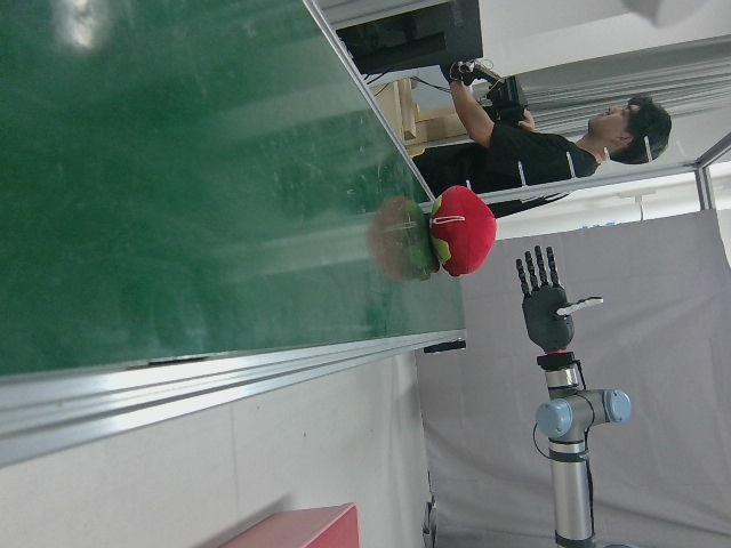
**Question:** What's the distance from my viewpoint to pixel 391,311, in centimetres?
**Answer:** 53.4

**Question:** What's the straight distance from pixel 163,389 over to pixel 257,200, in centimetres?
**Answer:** 11.2

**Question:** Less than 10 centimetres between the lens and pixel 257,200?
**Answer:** no

